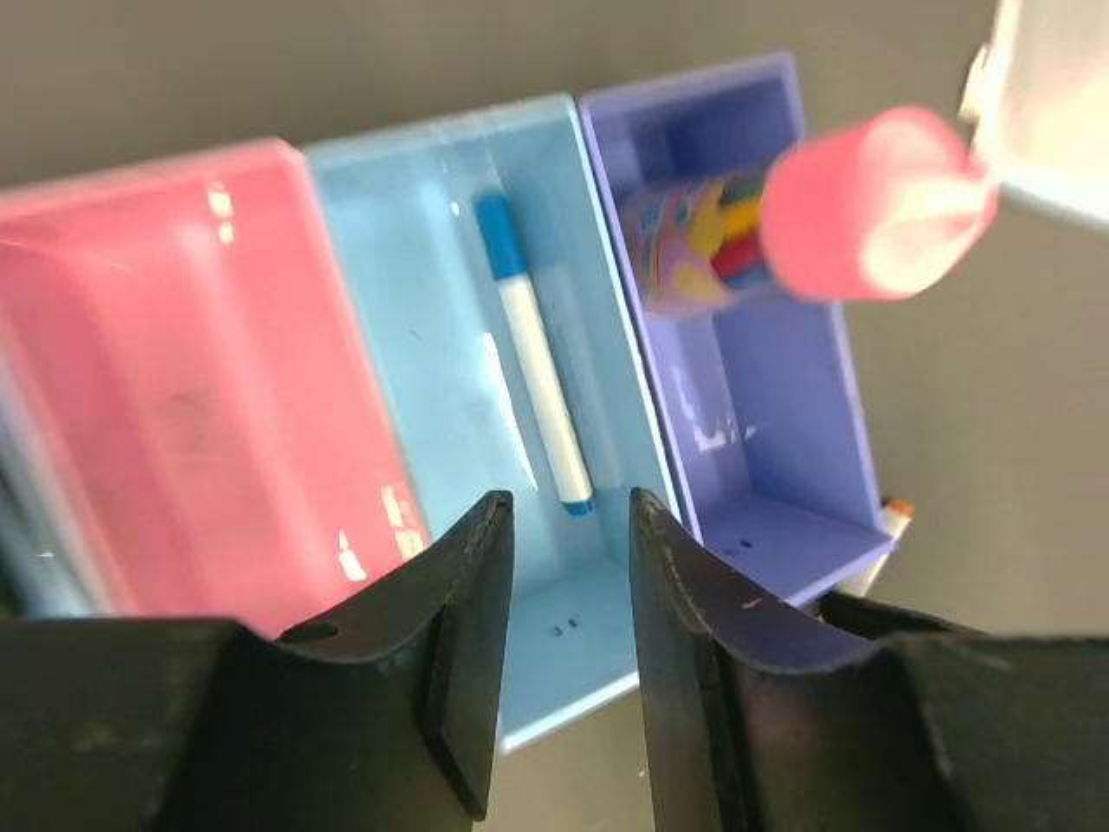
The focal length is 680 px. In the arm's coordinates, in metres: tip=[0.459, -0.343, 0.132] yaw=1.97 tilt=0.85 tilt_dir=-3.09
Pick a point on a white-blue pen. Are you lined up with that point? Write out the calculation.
White-blue pen: at (491, 207)
Spot straight below the gripper: (466, 447)
Gap right in the picture ≈ 0.008 m
Gap up in the picture ≈ 0.086 m
Picture right, in the arm's axes = (cos(yaw), sin(yaw)) = (cos(1.97), sin(1.97)) = (-0.389, 0.921)
Picture up, in the arm's axes = (-sin(yaw), cos(yaw)) = (-0.921, -0.389)
Move = gap right × picture right + gap up × picture up = 0.008 × (-0.389, 0.921) + 0.086 × (-0.921, -0.389) = (-0.082, -0.026) m
Goal = tip + move = (0.459, -0.343) + (-0.082, -0.026) = (0.377, -0.369) m
Distance to move = √((-0.082)² + (-0.026)²) = 0.086 m
Lined up (within 0.02 m)? 0.086 ≥ 0.02, so no
